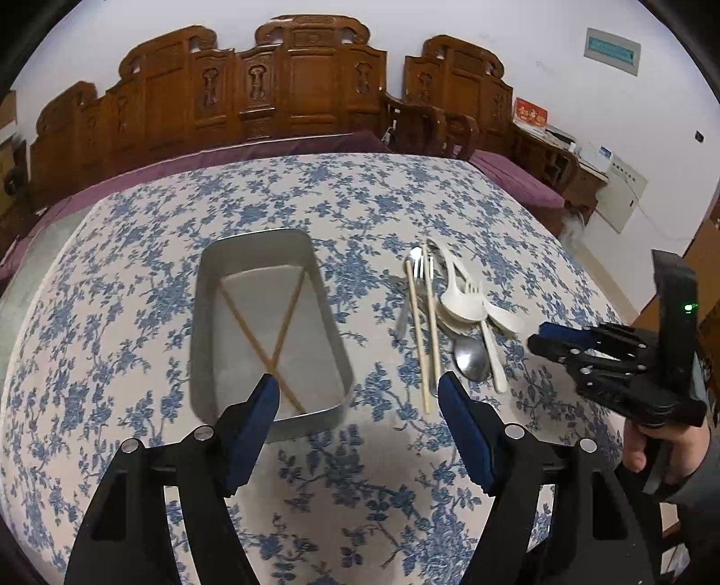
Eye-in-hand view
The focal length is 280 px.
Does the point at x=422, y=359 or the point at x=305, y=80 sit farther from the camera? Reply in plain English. It would be the point at x=305, y=80.
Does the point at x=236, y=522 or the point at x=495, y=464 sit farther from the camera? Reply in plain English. It would be the point at x=236, y=522.
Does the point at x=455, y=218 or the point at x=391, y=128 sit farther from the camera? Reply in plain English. It would be the point at x=391, y=128.
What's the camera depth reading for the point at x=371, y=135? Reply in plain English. Roughly 43 inches from the viewpoint.
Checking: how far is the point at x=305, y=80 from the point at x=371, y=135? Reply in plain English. Close to 16 inches.
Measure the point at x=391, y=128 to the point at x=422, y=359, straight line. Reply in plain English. About 44 inches apart.
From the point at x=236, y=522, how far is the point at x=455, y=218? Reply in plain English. Just about 20 inches.
